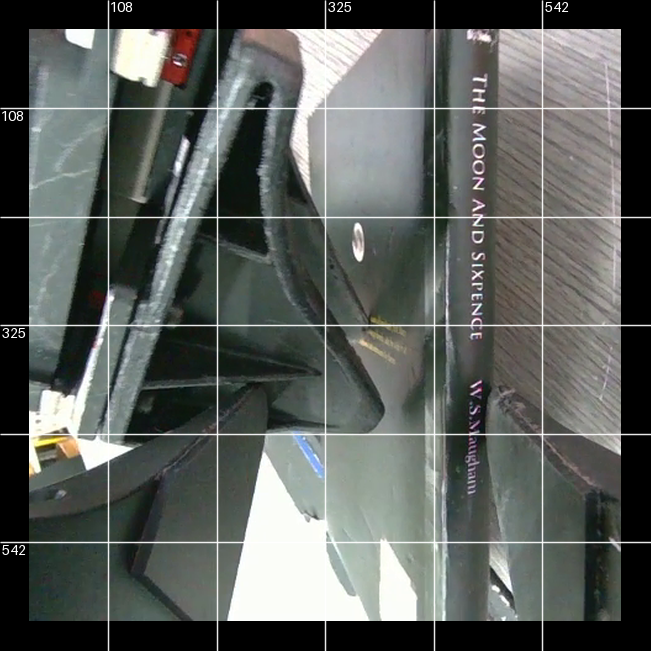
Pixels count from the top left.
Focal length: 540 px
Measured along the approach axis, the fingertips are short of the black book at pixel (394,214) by 4.9 centimeters.
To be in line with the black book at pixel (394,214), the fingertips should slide 0.8 centimeters to the right.
